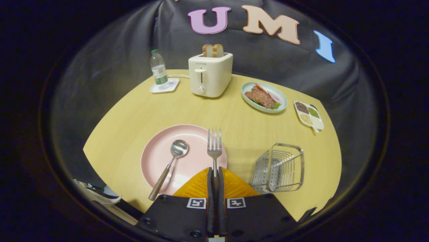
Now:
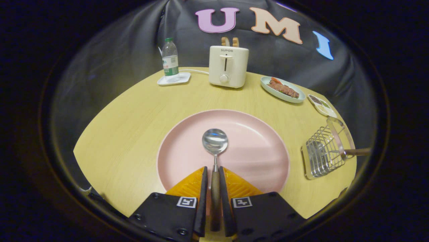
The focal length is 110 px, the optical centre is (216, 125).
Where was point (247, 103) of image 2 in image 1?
[218, 114]
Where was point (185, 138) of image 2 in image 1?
[160, 145]
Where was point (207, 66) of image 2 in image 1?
hidden
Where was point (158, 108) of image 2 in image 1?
[148, 117]
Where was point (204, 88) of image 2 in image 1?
[187, 97]
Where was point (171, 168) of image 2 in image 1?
[150, 165]
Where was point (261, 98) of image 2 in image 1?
[235, 108]
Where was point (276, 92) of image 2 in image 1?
[251, 103]
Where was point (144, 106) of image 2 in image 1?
[138, 114]
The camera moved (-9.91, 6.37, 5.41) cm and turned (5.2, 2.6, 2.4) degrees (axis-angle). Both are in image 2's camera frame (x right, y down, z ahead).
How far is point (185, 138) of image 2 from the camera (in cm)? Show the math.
In image 1: (160, 145)
Lens distortion: too large to triangulate
Depth by eye ≈ 19.3 cm
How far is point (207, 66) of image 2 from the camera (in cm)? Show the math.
In image 1: hidden, so can't triangulate
Depth by eye ≈ 63.7 cm
